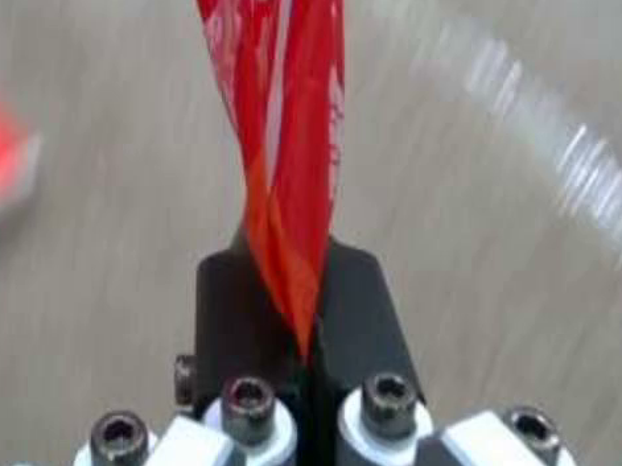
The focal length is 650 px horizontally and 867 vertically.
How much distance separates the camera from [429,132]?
1.557ft

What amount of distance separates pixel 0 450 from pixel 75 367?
51 mm

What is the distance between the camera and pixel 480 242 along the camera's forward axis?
1.421 feet

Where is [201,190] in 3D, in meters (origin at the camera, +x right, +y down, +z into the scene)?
(-0.076, -0.021, 0.435)

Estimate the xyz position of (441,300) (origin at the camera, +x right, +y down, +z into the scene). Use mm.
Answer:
(79, 32, 414)

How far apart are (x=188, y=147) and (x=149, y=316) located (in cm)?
12.0

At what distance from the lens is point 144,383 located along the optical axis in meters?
0.343

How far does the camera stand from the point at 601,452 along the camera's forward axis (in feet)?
1.206

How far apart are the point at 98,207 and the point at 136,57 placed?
0.132 m

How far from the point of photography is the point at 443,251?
434 millimetres

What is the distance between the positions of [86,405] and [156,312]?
6.2 cm

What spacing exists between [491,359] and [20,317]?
0.900 ft

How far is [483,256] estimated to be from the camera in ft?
1.404

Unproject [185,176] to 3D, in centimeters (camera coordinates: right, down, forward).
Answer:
(-8.8, -2.9, 43.9)

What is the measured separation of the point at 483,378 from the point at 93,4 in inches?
14.76

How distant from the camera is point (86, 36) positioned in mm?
500

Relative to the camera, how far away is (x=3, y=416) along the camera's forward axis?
313 millimetres

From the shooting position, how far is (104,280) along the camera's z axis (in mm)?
375
